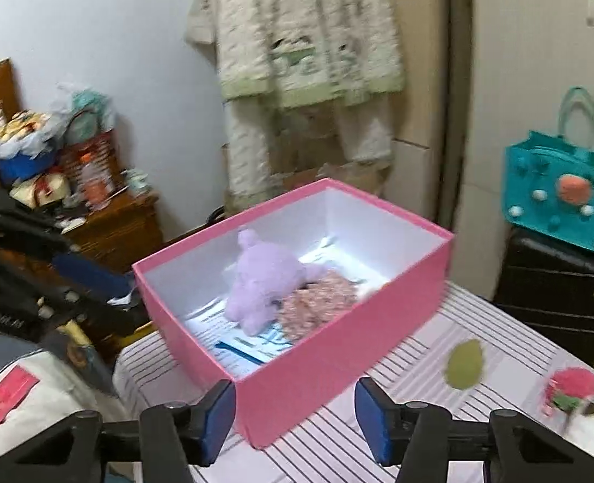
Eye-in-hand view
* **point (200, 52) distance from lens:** 143.4 cm
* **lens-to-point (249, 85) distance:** 92.1 cm
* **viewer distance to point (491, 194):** 105.2 cm
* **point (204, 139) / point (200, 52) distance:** 36.5 cm
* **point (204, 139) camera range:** 160.4 cm
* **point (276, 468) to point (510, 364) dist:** 27.3 cm
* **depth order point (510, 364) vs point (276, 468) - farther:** point (510, 364)
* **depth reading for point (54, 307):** 18.0 cm
